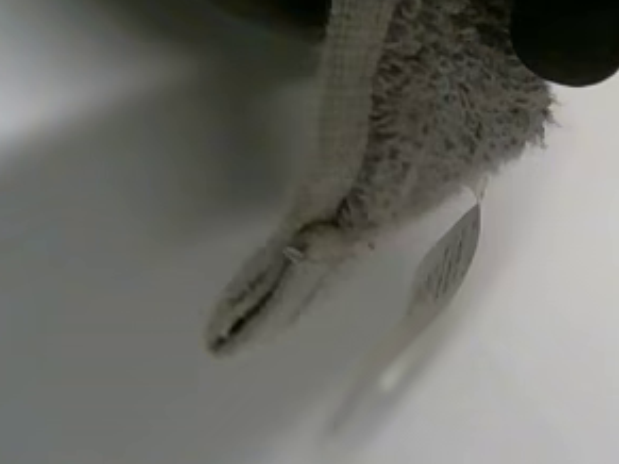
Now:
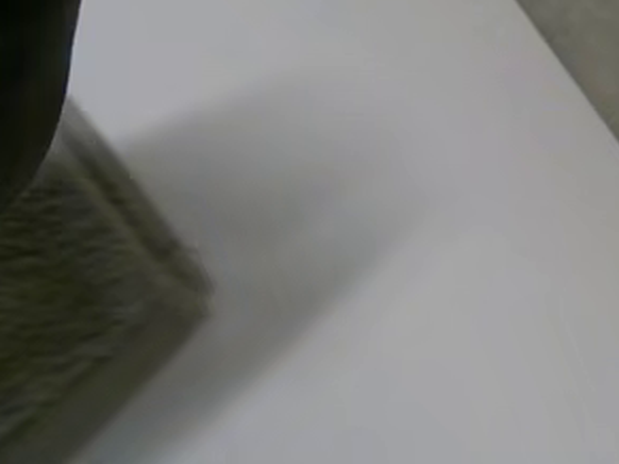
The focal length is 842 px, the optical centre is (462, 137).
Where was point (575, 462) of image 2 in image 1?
out of view
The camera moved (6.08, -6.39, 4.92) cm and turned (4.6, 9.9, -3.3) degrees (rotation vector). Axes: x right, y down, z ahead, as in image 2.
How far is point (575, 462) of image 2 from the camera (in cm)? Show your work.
In image 1: out of view, so can't triangulate
Depth by eye ≈ 38.0 cm
